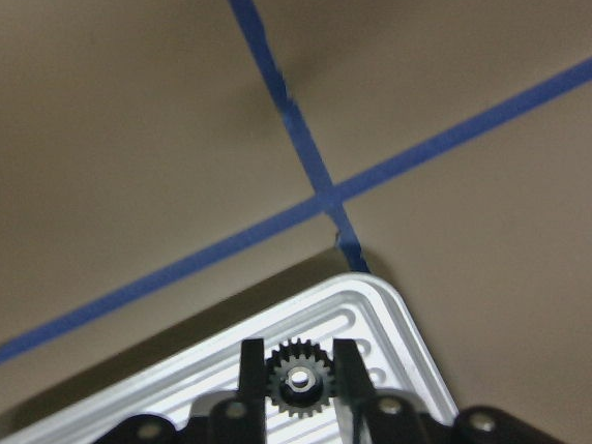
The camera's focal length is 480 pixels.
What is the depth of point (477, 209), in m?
0.249
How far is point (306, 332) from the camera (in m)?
0.264
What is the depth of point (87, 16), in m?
0.223
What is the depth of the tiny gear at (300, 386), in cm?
13.9
